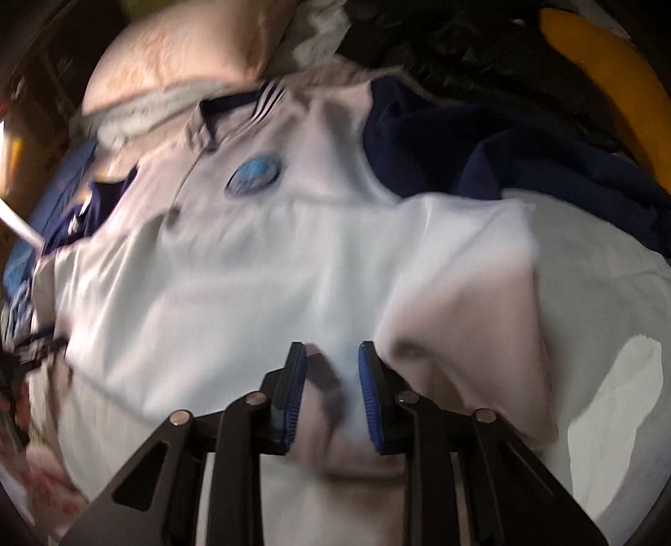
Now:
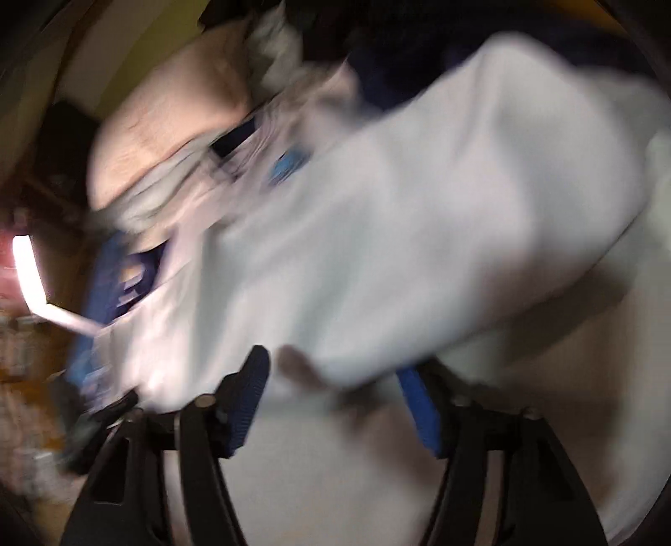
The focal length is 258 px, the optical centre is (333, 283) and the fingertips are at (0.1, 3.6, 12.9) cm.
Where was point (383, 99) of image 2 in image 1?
[379, 162]
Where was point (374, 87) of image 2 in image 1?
[376, 140]
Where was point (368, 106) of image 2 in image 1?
[361, 153]
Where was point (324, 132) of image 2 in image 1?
[308, 154]
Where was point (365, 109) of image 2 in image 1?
[358, 152]
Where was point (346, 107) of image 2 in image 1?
[342, 138]
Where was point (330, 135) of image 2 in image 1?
[310, 165]
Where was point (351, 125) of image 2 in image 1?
[334, 166]
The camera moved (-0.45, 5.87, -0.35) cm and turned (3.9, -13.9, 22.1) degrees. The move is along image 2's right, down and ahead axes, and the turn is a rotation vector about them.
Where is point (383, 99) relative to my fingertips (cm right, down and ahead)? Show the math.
Match in image 1: (379, 162)
Lens distortion: too large to triangulate
Depth: about 16.8 cm
Right of the camera: about 4.1 cm
Down from the camera: about -15.0 cm
Offset = (right, down, depth) - fingertips = (4.1, -15.0, 16.8) - (0.1, 3.6, 12.9) = (4.0, -18.6, 3.9) cm
Would the fingertips close on that exact spot? no
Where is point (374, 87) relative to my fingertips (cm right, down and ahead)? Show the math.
Match in image 1: (376, 140)
Lens distortion: too large to triangulate
Depth: about 17.2 cm
Right of the camera: about 3.6 cm
Down from the camera: about -16.7 cm
Offset = (right, down, depth) - fingertips = (3.6, -16.7, 17.2) - (0.1, 3.6, 12.9) = (3.5, -20.3, 4.3) cm
Would the fingertips close on that exact spot? no
